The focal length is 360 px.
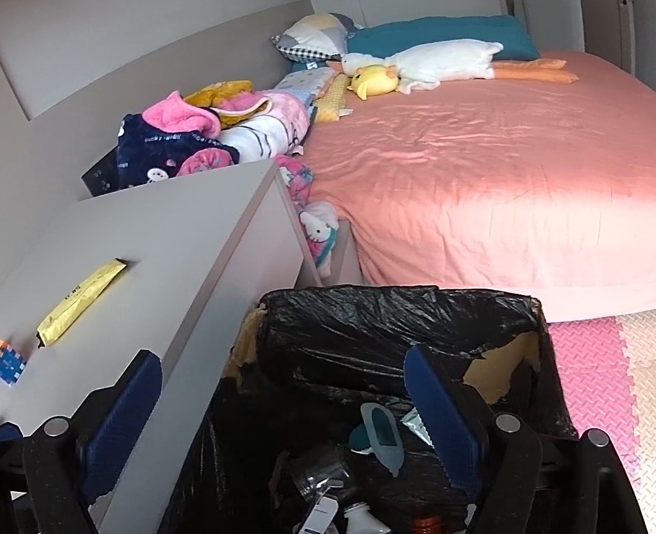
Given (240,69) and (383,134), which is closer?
(383,134)

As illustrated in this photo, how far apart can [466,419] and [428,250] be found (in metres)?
0.826

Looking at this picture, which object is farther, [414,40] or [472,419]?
[414,40]

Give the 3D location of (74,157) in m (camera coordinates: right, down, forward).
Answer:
(-0.554, -0.244, 0.609)

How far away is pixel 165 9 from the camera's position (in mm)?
837

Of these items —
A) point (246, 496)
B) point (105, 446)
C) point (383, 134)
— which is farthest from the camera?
point (383, 134)

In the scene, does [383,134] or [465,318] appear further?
[383,134]

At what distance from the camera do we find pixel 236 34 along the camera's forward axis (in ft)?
4.144

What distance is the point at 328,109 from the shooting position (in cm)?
127.8

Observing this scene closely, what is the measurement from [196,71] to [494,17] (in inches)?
65.56

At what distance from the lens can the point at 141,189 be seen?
544mm

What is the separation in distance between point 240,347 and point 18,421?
10.45 inches

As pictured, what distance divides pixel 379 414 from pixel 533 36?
4.152m

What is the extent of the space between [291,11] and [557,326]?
7.431 ft

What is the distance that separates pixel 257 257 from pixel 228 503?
0.289m

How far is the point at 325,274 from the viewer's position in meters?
0.704

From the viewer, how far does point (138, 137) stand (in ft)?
2.137

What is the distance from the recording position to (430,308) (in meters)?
0.359

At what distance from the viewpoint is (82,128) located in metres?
0.621

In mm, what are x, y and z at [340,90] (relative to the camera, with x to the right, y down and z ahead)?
(71, -761, 1412)

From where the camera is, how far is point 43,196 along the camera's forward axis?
0.543 metres

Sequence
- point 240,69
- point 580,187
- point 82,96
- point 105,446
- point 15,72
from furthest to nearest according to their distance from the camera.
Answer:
1. point 240,69
2. point 580,187
3. point 82,96
4. point 15,72
5. point 105,446

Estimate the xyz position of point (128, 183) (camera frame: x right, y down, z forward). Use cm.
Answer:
(-43.7, -18.5, 68.1)
